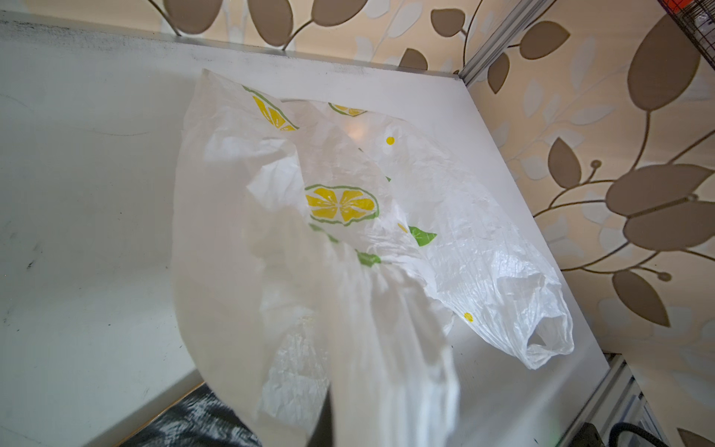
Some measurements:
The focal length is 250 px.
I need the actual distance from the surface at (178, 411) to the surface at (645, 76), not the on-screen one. Just about 32.3in.
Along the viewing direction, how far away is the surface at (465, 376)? Roughly 14.3in from the viewpoint.
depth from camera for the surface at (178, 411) Roughly 8.5in.
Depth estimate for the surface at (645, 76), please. Depth: 17.7in.
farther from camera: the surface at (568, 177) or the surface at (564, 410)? The surface at (568, 177), I'd say.
